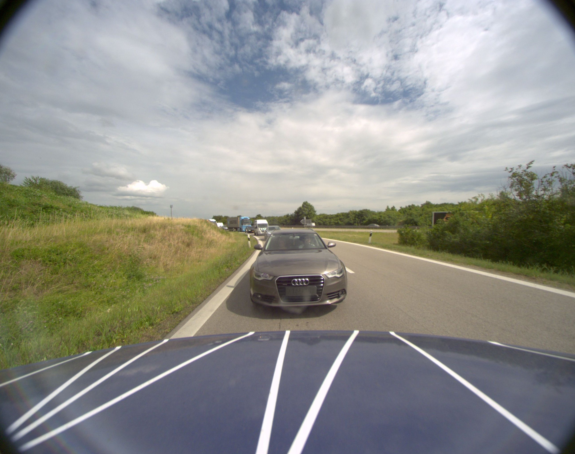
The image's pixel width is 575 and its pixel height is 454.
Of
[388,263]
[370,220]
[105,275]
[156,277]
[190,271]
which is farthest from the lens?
[370,220]

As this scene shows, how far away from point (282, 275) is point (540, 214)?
12.8m

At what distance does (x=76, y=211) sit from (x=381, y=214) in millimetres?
72535

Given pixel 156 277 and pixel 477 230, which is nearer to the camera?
pixel 156 277

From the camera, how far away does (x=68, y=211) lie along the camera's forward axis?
14.1 metres

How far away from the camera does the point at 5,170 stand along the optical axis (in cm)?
4474

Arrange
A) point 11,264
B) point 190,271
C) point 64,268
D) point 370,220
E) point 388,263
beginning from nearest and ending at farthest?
point 11,264 → point 64,268 → point 388,263 → point 190,271 → point 370,220

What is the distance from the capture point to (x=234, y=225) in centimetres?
5837

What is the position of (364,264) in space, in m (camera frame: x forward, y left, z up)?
(8.17, -3.10, -1.52)

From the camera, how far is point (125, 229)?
472 inches

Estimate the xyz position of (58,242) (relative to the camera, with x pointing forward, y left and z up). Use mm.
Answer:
(7142, 8033, -550)

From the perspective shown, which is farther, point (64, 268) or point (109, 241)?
point (109, 241)

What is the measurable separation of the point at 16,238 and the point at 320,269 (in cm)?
961

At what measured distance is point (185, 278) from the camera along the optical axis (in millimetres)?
7383

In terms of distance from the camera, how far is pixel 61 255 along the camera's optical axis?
611 centimetres

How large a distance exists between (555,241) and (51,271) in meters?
17.5

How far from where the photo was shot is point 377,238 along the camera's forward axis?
29114mm

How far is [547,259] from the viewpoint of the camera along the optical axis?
346 inches

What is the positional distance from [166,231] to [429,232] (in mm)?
20204

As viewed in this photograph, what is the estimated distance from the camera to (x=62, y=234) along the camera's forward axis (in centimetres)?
801

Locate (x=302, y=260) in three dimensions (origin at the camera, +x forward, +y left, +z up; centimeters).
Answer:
(438, -32, -72)

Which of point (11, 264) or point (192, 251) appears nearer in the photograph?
point (11, 264)

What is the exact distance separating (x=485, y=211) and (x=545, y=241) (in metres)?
6.57
